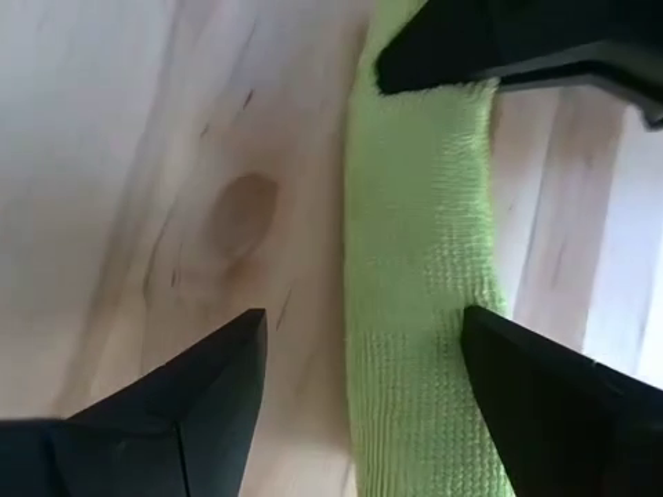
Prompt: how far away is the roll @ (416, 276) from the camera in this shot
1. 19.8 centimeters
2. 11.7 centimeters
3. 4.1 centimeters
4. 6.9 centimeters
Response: 2

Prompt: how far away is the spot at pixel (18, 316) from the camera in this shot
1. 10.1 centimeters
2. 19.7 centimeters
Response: 1

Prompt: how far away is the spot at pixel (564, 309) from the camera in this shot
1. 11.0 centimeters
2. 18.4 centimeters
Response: 2

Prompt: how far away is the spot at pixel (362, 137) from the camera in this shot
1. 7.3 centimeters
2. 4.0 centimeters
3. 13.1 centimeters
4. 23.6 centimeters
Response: 3

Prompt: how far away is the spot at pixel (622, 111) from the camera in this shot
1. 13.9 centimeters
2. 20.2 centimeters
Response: 2

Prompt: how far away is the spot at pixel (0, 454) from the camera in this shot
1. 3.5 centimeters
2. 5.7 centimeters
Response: 1

